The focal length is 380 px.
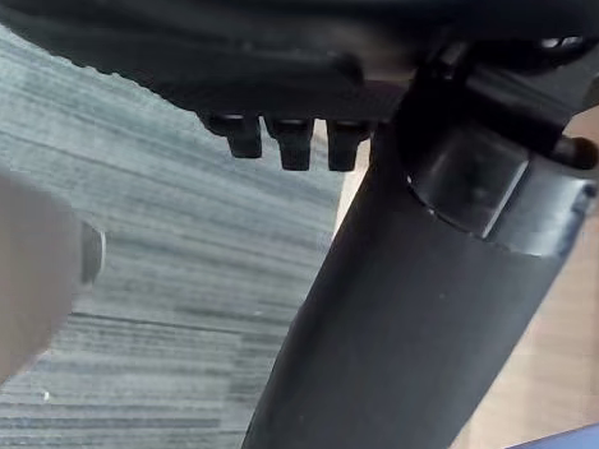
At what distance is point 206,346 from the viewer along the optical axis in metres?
0.562

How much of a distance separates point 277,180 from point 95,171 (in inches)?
9.52

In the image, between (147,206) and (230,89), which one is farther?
(147,206)

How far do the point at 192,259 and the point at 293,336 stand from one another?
0.519m

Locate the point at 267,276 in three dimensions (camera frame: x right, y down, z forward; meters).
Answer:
(-0.049, 0.081, 0.608)

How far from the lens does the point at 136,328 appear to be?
525mm

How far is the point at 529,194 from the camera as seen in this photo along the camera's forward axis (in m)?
0.042

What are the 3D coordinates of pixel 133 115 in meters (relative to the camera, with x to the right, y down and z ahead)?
(-0.214, -0.143, 0.539)

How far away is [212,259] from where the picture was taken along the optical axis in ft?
1.877

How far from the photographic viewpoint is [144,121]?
54.4 centimetres

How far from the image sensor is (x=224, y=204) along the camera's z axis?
0.583 metres

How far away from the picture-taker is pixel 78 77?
20.29 inches

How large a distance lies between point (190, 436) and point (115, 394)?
0.118m

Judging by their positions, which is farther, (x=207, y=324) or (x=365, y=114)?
(x=207, y=324)

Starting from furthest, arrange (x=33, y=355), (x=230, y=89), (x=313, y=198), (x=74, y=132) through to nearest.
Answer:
(x=313, y=198) > (x=74, y=132) > (x=33, y=355) > (x=230, y=89)

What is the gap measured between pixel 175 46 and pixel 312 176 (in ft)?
1.996

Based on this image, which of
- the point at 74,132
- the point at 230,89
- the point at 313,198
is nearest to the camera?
the point at 230,89

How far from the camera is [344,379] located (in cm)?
5.5

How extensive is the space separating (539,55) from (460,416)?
0.051 metres

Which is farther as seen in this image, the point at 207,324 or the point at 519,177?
the point at 207,324

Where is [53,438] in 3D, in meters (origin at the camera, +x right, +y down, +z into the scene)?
(-0.283, 0.249, 0.481)

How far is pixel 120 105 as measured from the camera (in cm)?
53.4

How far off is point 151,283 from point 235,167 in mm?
200
